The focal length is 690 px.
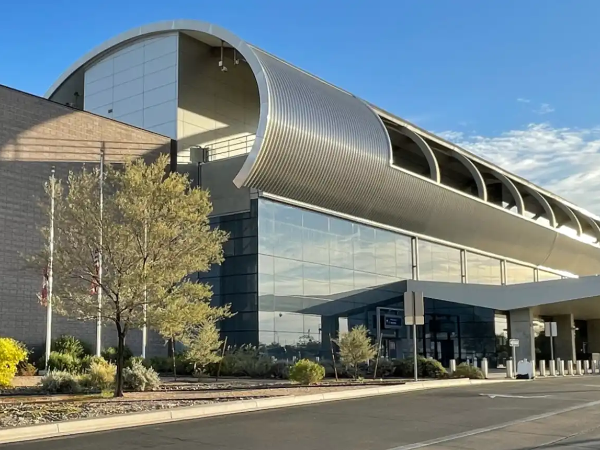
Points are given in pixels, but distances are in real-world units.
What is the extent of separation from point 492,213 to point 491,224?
41.9 inches

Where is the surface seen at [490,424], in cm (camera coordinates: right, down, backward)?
(353, 369, -1283)

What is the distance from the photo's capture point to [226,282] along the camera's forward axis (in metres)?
30.5

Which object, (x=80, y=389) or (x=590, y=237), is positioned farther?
(x=590, y=237)

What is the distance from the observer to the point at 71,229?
16611mm

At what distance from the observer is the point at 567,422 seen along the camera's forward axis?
13.3m

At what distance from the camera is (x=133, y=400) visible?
15767mm

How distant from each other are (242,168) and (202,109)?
7.29 meters

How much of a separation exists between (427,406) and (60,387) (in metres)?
9.36

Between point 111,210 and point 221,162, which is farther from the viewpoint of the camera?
point 221,162

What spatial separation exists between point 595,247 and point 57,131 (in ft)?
158

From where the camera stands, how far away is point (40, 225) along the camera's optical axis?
85.6ft

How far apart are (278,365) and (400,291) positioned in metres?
13.3

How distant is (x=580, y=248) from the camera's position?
57741mm

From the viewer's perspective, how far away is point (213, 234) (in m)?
17.5

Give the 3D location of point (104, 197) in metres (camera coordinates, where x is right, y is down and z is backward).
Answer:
(-4.88, -0.70, -17.35)

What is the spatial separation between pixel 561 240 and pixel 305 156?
3103 cm

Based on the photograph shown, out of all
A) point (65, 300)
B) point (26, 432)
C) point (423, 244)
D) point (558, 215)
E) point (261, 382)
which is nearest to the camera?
point (26, 432)

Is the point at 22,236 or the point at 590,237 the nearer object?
the point at 22,236

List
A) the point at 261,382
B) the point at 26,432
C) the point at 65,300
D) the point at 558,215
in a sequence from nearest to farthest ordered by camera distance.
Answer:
the point at 26,432 → the point at 65,300 → the point at 261,382 → the point at 558,215

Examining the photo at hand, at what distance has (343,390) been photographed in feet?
65.5

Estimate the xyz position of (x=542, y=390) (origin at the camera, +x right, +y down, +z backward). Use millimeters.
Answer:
(7675, 5246, -21966)

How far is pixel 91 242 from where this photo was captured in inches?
650
